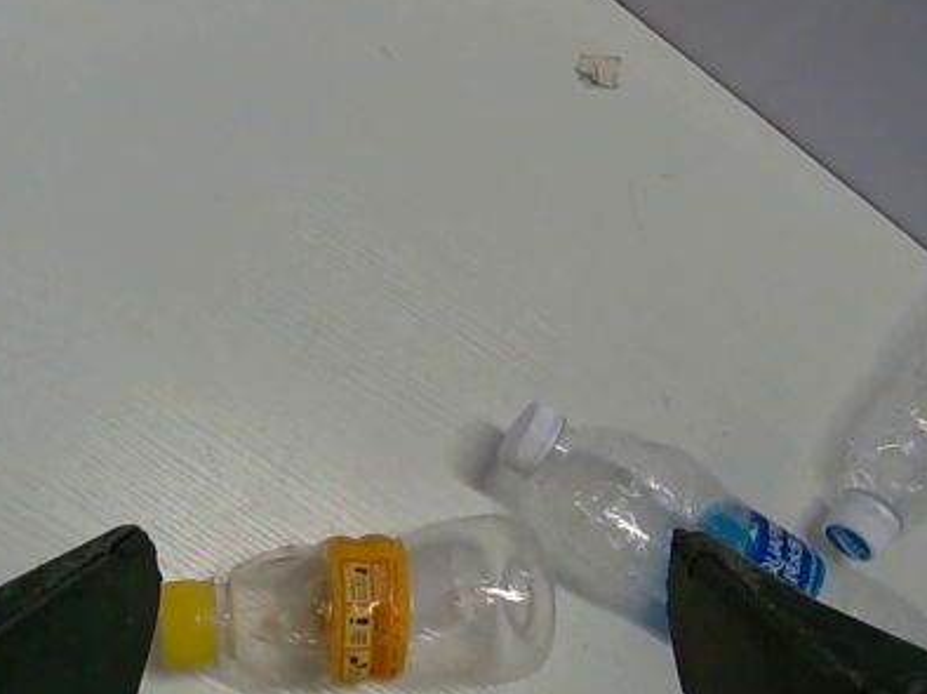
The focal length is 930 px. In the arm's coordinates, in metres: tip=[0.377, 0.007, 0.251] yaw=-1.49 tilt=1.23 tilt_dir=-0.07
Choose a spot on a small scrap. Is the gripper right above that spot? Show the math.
Small scrap: pixel (598, 71)
Spot straight below the gripper: (207, 659)
Offset right in the picture ~ 0.186 m
Offset up in the picture ~ 0.321 m
Picture right, in the arm's axes = (cos(yaw), sin(yaw)) = (cos(-1.49), sin(-1.49)) = (0.081, -0.997)
Picture up, in the arm's axes = (-sin(yaw), cos(yaw)) = (0.997, 0.081)
Move = offset right * picture right + offset up * picture up = 0.186 * (0.081, -0.997) + 0.321 * (0.997, 0.081) = (0.335, -0.159) m
New position = tip + move = (0.377, 0.007) + (0.335, -0.159) = (0.712, -0.152) m
Length of the move = sqrt(0.335**2 + (-0.159)**2) = 0.371 m
Lined up (within 0.02 m)? 0.371 >= 0.02, so no
